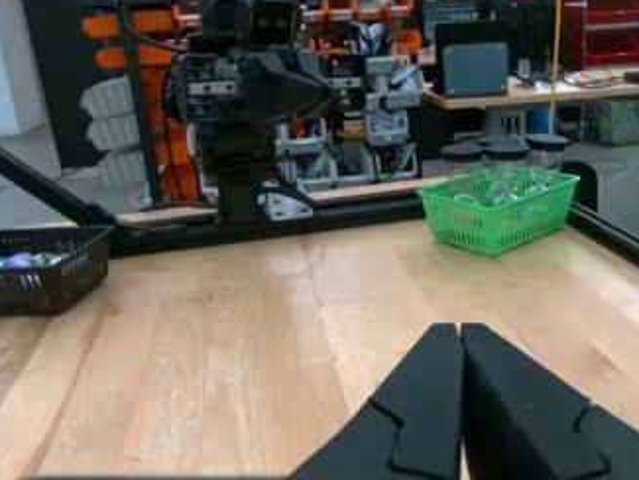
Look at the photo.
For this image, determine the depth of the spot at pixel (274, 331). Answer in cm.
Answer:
53.5cm
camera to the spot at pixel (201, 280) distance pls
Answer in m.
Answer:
0.663m
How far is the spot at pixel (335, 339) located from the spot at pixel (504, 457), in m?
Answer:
0.442m
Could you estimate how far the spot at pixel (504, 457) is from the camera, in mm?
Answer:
73mm
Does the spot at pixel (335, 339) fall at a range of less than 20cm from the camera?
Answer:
no
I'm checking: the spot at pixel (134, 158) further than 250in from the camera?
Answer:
no
